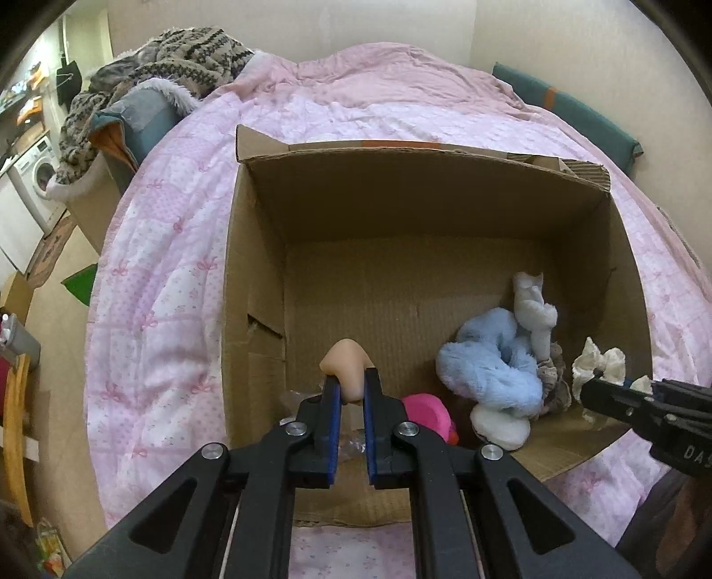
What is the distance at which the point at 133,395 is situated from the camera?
0.194 m

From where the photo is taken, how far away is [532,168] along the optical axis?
0.135 meters

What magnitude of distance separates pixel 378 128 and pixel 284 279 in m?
0.491

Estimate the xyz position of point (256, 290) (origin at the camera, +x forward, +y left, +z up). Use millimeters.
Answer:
(148, 55, 7)

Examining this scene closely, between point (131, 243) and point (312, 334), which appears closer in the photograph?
point (312, 334)

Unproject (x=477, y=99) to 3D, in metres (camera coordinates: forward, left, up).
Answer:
(0.824, -0.519, 0.849)

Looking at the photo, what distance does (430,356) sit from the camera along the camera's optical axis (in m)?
0.205

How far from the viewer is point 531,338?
17.9 centimetres

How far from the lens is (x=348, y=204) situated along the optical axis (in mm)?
179

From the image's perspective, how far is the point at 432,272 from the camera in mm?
224

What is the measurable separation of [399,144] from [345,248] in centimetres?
16.2

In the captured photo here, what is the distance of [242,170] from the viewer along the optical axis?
0.418 feet

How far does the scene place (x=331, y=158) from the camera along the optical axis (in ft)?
0.443

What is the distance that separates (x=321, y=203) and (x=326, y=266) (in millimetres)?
61

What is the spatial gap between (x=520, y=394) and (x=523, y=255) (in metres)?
0.153

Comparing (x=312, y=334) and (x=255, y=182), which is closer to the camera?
(x=255, y=182)
